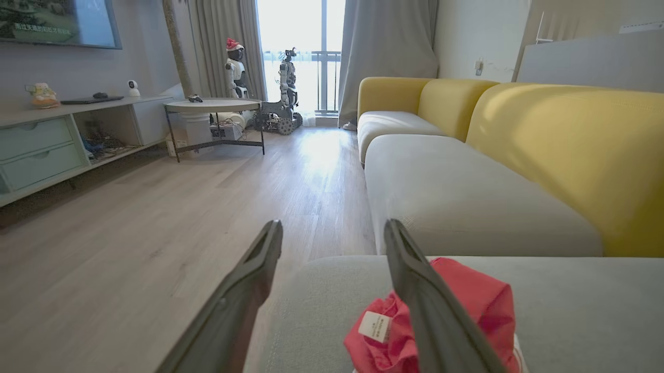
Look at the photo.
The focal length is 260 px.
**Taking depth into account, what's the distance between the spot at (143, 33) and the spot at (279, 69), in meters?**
around 1.344 m

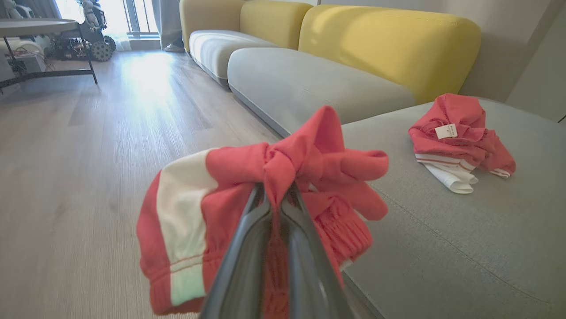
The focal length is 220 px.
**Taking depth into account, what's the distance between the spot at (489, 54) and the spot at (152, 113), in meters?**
around 1.836 m

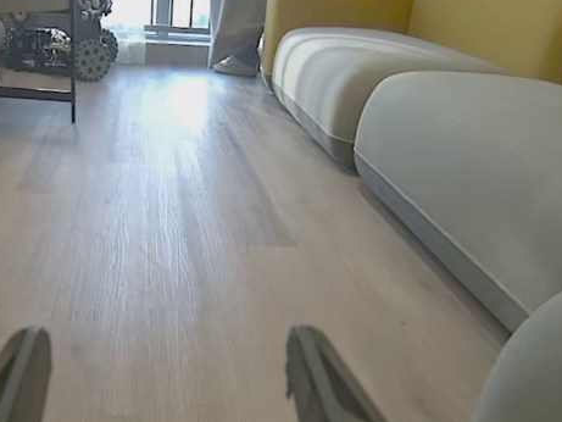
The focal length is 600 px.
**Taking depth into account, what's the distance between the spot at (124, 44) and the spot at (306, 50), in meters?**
around 1.547 m

